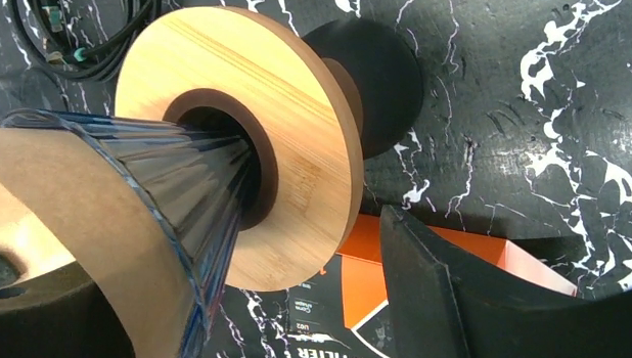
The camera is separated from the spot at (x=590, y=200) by 25.1cm.
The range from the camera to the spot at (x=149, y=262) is 10.0cm.
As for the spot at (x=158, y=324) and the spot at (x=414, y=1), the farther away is the spot at (x=414, y=1).
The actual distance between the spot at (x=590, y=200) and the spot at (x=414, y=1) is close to 15.2cm.
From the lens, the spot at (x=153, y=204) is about 10.3cm away.
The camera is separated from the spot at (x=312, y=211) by 16.5cm.
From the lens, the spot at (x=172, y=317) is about 10.4cm away.
